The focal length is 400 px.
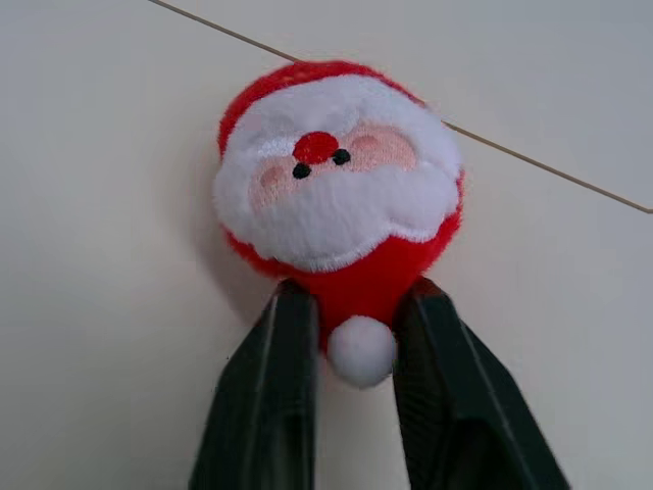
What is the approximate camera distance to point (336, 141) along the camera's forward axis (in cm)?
8.8

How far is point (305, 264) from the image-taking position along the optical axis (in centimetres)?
8.0

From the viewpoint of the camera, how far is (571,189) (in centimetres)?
16.0

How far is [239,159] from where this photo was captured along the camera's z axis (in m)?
0.094

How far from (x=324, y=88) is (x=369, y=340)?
0.194 feet

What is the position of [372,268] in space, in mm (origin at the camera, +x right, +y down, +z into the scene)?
(10, 5, 79)

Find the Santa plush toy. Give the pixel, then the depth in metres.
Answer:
(337, 195), 0.079 metres

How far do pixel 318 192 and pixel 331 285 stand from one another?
19 millimetres

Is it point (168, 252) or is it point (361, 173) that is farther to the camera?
point (168, 252)

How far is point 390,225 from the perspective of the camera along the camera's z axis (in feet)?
0.257

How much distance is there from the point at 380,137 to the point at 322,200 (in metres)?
0.022

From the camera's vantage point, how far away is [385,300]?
0.082 m

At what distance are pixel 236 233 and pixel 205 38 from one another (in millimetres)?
111

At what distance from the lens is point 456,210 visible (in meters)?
0.092

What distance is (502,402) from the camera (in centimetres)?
6.1

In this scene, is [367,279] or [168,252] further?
[168,252]

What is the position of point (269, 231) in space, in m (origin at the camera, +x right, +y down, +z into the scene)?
(-0.011, -0.002, 0.084)

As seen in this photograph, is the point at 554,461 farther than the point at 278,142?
No
